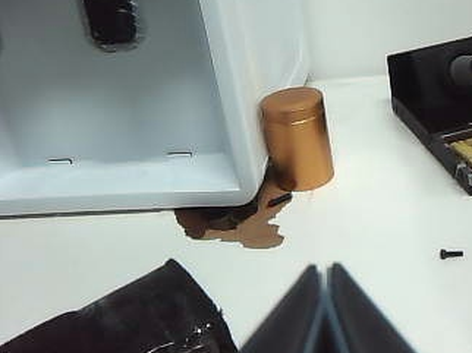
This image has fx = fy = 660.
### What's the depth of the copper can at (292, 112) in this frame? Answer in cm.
Looks like 44.9 cm.

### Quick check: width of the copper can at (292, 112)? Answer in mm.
It measures about 43 mm.

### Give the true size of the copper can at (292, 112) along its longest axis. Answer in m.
around 0.073 m

